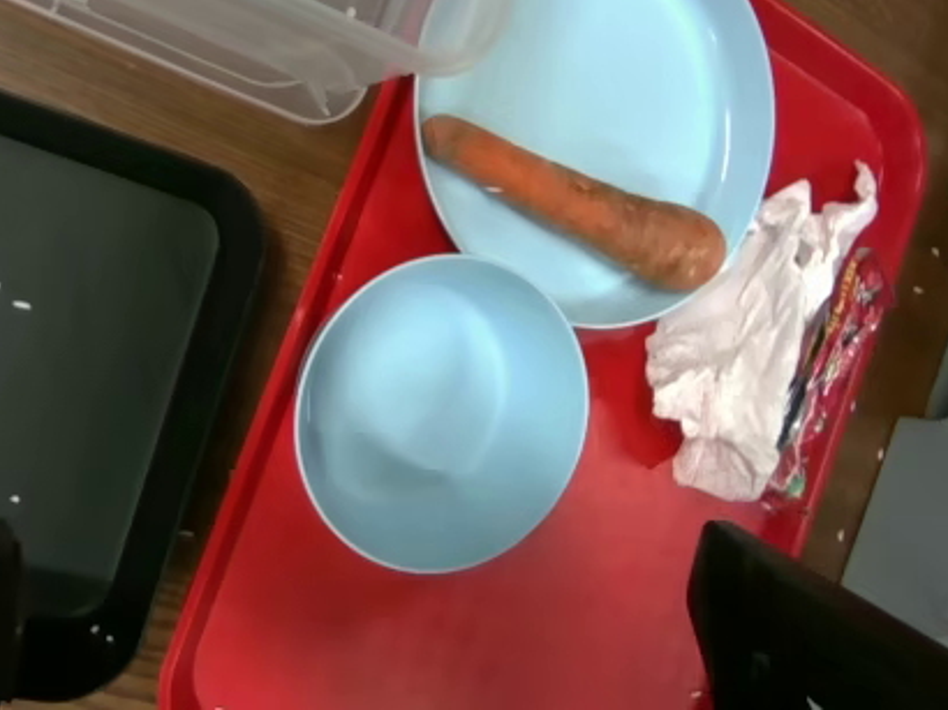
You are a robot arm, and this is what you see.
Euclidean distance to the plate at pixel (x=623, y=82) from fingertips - 30.4 cm
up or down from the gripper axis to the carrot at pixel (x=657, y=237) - down
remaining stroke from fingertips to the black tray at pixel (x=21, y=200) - 18.4 cm
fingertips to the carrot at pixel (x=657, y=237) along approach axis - 22.3 cm
